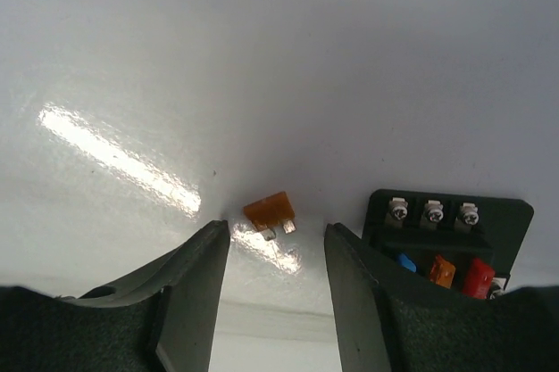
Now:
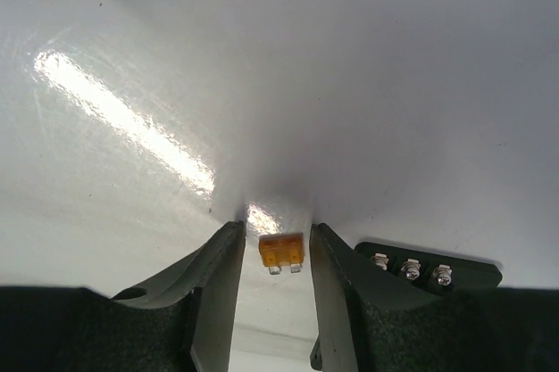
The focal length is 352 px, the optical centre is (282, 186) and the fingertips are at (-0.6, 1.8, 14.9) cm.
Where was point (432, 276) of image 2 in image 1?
[457, 219]
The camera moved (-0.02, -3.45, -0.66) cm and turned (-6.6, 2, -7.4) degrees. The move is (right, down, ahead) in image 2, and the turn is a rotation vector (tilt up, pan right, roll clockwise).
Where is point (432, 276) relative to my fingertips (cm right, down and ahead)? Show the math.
In image 1: (457, 219)
Lens distortion: small
Corrected for the turn = (457, 219) rotated by (6.6, -2, 7.4) degrees = (438, 199)
Parallax in y = 199 - 276 = -77 px
Pixels from centre = 199 - 186 = 13 px
Depth = (focal length * move down - pixels from centre * move ahead) / parallax = (352 * (-3.45) - 13 * (-0.66)) / (-77) = (-1214.4 - (-8.58)) / (-77) = -1205.82 / (-77) = 15.7 cm
Right of the camera = (x - centre x) * depth / focal length = (432 - 282) * 15.7 / 352 = 6.7 cm
Down from the camera = (y - centre y) * depth / focal length = (276 - 186) * 15.7 / 352 = 4.0 cm
Offset = (right, down, depth) - fingertips = (6.7, 4.0, 15.7) - (-0.6, 1.8, 14.9) = (7.3, 2.2, 0.8) cm
Between the fingers? no
